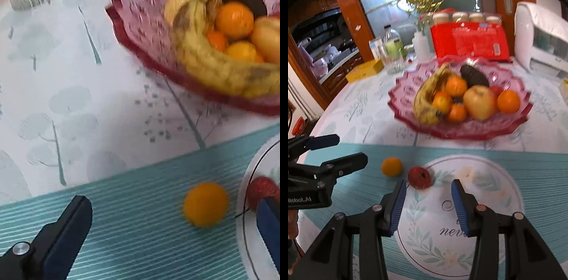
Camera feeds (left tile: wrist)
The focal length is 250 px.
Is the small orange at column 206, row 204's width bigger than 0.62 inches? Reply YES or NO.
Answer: YES
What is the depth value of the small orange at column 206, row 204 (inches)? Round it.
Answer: 7
